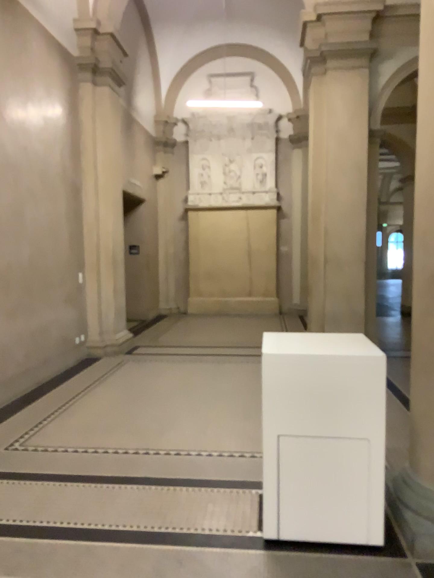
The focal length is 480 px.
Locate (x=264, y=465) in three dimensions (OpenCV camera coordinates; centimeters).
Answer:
(24, 90, 242)

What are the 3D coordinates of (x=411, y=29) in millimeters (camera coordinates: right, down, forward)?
(1066, -1423, 2633)

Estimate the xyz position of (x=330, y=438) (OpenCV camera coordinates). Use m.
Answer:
(0.56, 0.75, 2.38)

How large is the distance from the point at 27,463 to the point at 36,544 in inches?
41.4

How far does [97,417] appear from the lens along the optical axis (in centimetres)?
428

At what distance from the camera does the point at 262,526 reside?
257 centimetres

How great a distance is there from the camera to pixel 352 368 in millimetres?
2340

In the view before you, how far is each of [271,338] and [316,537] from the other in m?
1.03

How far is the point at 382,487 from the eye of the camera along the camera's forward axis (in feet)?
7.82

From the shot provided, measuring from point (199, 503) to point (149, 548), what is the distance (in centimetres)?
46

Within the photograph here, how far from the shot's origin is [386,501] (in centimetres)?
259

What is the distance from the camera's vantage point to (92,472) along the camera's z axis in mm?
3244

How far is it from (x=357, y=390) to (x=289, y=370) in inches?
13.6

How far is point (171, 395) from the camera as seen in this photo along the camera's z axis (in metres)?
4.91

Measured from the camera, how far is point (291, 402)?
238cm

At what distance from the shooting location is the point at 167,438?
381 cm
